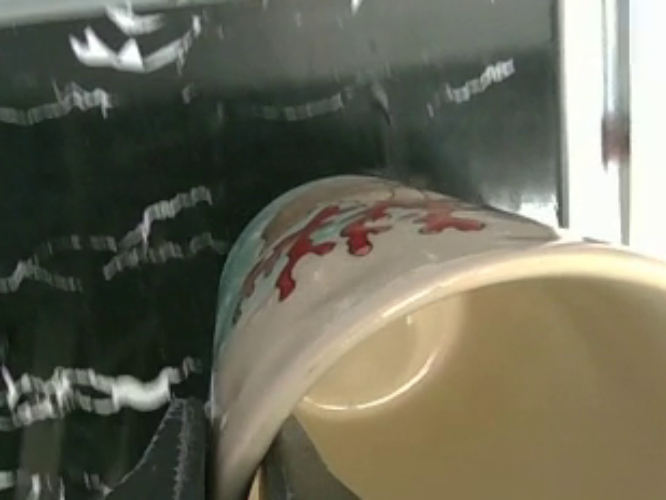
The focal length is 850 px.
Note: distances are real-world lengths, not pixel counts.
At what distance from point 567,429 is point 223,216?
123mm

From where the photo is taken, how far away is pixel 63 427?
27.1cm

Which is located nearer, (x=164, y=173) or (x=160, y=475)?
(x=160, y=475)

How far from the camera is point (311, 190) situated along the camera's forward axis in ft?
0.789

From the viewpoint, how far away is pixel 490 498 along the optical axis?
0.196 m

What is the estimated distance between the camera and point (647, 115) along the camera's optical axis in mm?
258

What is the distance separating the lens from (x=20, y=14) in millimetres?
284

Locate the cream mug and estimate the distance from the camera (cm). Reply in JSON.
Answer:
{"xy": [563, 417], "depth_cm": 19.1}

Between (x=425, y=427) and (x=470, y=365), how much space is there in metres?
0.021

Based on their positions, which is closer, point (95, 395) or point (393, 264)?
point (393, 264)

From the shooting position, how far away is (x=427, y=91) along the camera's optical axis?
0.257m

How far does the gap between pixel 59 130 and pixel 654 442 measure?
0.620 feet

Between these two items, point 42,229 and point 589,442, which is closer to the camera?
point 589,442

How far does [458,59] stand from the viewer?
25.6 centimetres

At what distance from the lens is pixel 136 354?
0.267 metres

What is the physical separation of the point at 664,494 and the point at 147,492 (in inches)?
4.22

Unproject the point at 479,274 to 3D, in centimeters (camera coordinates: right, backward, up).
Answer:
(2.1, -12.7, -0.4)

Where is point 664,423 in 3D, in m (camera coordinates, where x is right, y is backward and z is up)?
(0.061, -0.161, -0.032)
